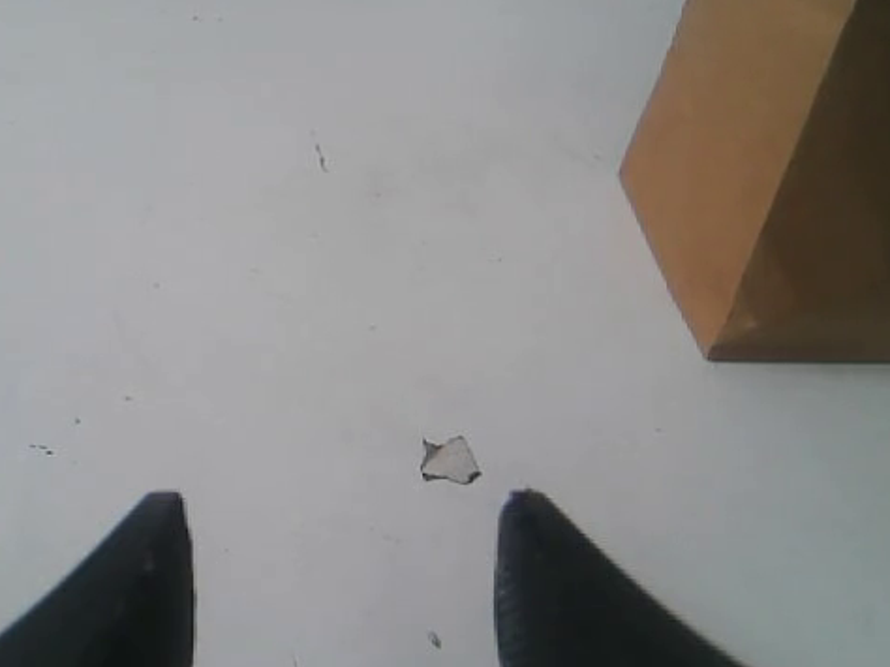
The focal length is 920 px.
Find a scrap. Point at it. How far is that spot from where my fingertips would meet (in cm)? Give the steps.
Where the fingertips would meet: at (345, 558), depth ≈ 12.0 cm
Scrap: at (449, 459), depth ≈ 34.1 cm
Forward = object depth − fingertip depth = 34.1 − 12.0 = 22.1 cm
Right of the fingertips ≈ 4.1 cm
Down from the fingertips ≈ 2.3 cm
Distance = √(forward² + right² + down²) = √(22.1² + 4.1² + 2.3²) = 22.6 cm
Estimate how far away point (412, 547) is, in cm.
30.9
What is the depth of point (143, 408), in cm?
35.6
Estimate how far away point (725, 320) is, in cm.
37.9
